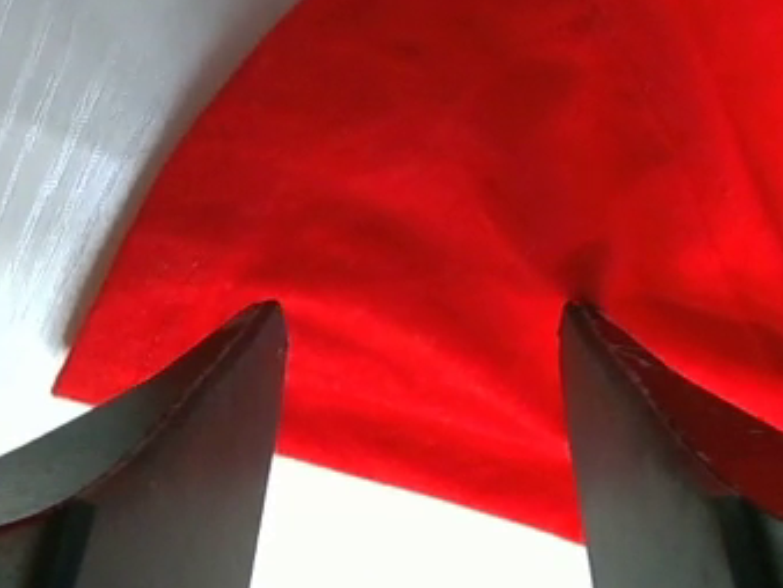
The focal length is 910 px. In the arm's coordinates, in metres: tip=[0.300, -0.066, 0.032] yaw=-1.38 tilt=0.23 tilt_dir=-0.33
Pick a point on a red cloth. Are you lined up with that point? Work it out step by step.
Red cloth: at (760, 54)
Going straight down, the gripper lands at: (408, 245)
Error right in the image ≈ 0.058 m
Error up in the image ≈ 0.036 m
Image right, in the arm's axes = (cos(yaw), sin(yaw)) = (cos(-1.38), sin(-1.38)) = (0.190, -0.982)
Image up, in the arm's axes = (-sin(yaw), cos(yaw)) = (0.982, 0.190)
Move = error right × image right + error up × image up = 0.058 × (0.190, -0.982) + 0.036 × (0.982, 0.190) = (0.046, -0.050) m
Goal = tip + move = (0.300, -0.066) + (0.046, -0.050) = (0.346, -0.116) m
Length of the move = √(0.046² + (-0.050)²) = 0.068 m
Lined up (within 0.02 m)? 0.068 ≥ 0.02, so no
